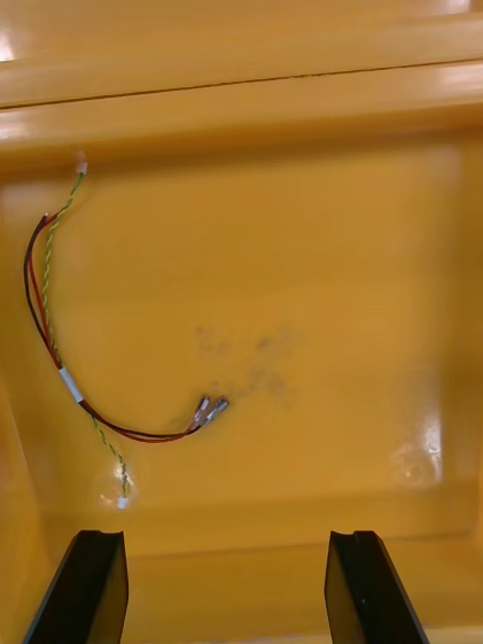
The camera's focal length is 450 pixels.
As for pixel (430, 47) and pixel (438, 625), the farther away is pixel (438, 625).
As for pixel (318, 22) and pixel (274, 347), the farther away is pixel (274, 347).
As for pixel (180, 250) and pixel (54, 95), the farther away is pixel (180, 250).
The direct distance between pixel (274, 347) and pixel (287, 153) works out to 0.109 meters.
